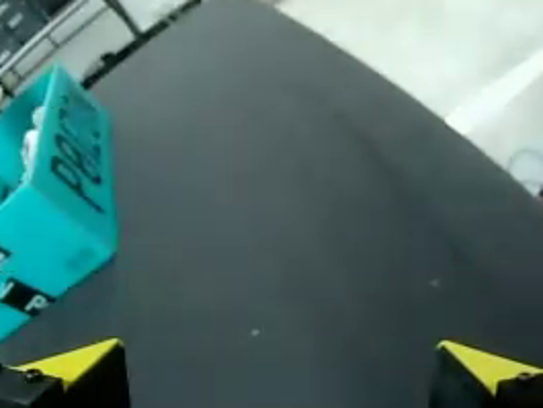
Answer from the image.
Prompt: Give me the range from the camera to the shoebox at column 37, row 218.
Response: Looks like 45.6 centimeters.

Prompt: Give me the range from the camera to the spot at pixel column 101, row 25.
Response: Looks like 287.2 centimeters.

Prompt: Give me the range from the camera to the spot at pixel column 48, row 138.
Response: Looks like 52.4 centimeters.

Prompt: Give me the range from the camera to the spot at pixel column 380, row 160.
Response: Looks like 42.9 centimeters.

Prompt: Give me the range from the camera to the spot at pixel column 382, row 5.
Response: Looks like 205.6 centimeters.

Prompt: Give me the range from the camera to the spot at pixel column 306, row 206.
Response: Looks like 43.9 centimeters.

